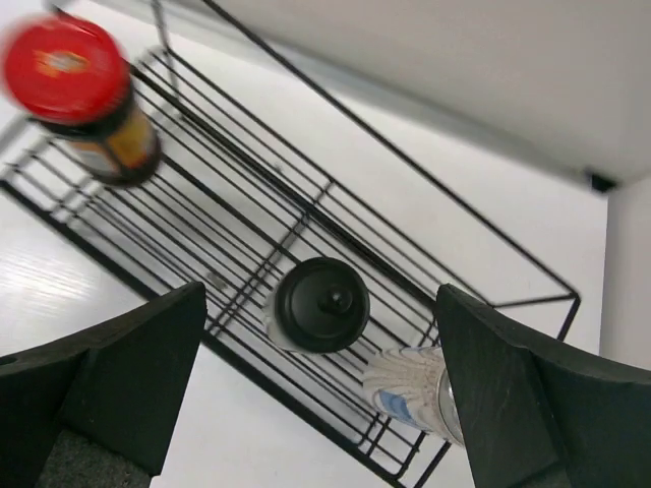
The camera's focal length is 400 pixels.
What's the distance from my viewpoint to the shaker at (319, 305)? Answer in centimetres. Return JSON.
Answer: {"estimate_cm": 24.5}
